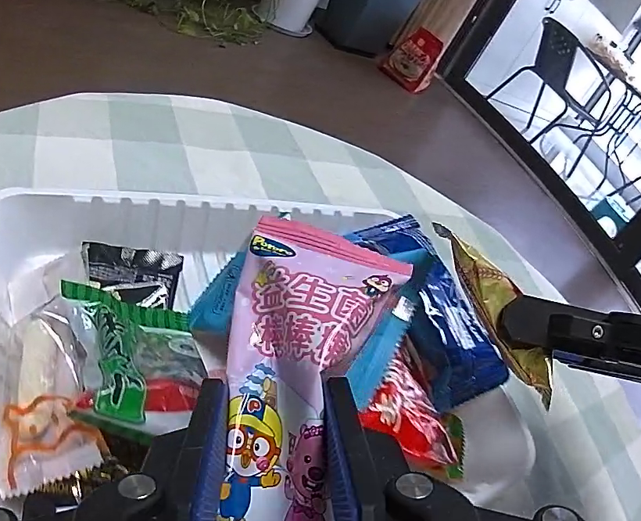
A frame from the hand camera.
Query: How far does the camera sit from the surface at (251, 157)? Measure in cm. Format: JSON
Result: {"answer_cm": 37.5}
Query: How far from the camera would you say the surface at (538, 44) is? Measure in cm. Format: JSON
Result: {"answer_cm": 253.3}
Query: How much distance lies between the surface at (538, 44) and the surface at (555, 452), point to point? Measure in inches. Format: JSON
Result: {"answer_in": 114.2}
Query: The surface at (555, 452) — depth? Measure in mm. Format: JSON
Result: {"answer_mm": 311}
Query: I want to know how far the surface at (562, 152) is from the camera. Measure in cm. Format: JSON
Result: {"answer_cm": 271.6}
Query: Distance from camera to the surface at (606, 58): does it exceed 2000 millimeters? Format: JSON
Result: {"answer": true}
